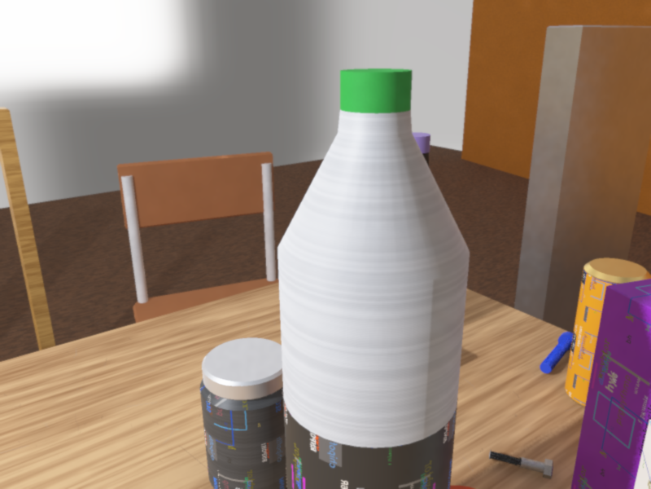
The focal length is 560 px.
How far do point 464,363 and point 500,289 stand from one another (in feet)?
7.424

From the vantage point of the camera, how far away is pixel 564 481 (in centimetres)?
43.7

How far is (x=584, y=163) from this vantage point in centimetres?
154.9

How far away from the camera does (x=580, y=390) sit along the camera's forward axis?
519 mm

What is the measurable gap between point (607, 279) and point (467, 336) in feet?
0.673

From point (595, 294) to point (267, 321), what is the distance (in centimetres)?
37.0

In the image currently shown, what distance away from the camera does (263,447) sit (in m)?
0.400

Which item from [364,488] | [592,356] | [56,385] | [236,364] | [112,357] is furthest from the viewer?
[112,357]

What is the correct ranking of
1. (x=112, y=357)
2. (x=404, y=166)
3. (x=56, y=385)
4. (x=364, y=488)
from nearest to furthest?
1. (x=404, y=166)
2. (x=364, y=488)
3. (x=56, y=385)
4. (x=112, y=357)

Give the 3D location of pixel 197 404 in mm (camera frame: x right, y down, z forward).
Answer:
(-121, 151, 534)

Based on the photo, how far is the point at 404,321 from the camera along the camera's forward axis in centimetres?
22.7

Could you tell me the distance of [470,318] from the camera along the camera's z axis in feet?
2.276

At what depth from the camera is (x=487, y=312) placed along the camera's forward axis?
708mm

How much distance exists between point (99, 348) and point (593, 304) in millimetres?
512

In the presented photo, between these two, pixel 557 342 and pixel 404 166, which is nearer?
pixel 404 166

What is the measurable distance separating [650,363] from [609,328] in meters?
0.035

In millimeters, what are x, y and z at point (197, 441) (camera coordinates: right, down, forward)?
(-110, 169, 485)

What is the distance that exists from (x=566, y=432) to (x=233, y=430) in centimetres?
29.4

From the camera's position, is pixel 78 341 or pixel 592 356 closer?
pixel 592 356

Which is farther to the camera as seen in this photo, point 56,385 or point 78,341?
point 78,341

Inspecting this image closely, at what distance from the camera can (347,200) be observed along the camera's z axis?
0.749 feet

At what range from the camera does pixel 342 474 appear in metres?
0.255

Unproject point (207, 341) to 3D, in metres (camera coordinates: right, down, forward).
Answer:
(-0.135, 0.111, 0.645)
